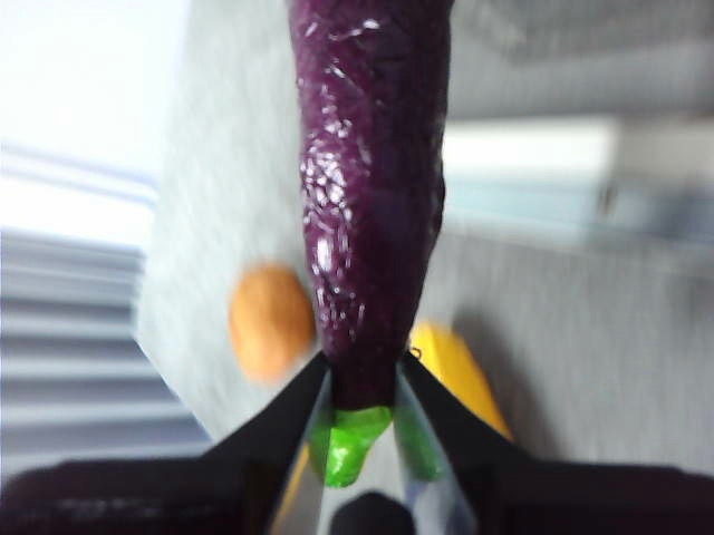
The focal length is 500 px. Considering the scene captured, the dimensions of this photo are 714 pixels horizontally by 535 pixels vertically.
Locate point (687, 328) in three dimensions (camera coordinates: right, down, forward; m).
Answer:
(0.122, 0.024, 0.192)

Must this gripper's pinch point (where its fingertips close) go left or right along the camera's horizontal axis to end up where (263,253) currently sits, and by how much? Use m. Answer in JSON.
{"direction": "left", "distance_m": 0.099}

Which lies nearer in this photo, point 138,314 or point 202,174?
point 202,174

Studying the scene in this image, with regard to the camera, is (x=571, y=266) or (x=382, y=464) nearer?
(x=571, y=266)

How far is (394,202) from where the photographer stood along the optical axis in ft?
0.33

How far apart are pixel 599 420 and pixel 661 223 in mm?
86

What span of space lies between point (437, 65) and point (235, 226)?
477 mm

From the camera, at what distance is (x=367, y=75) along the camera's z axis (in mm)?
92

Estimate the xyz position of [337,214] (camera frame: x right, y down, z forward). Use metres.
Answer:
(-0.006, -0.011, 0.103)

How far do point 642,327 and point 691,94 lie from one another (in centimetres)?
9.5

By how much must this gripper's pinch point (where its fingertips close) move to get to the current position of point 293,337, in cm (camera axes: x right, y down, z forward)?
(-5.3, 2.7, 23.8)

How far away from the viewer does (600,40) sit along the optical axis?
236 millimetres

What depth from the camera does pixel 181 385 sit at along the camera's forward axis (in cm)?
62.4

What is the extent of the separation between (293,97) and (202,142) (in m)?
0.25

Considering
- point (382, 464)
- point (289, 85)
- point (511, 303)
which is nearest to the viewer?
point (511, 303)

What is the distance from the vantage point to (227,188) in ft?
1.91

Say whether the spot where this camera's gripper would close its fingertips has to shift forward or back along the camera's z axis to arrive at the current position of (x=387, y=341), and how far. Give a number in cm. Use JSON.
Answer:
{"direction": "back", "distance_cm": 2.0}

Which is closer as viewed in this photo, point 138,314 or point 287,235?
point 287,235

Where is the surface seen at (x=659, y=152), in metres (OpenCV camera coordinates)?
(0.121, -0.047, 0.208)

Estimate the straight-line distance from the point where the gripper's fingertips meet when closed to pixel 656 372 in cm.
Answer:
13.2

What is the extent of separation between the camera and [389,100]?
0.308 ft

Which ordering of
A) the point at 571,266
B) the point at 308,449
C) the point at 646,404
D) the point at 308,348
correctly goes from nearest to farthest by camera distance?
1. the point at 308,449
2. the point at 646,404
3. the point at 571,266
4. the point at 308,348

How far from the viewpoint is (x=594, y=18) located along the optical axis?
0.786 feet

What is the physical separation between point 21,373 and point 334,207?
98.4 cm

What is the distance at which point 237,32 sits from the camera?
0.61 metres

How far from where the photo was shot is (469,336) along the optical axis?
0.27 metres

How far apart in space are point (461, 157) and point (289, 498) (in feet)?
0.61
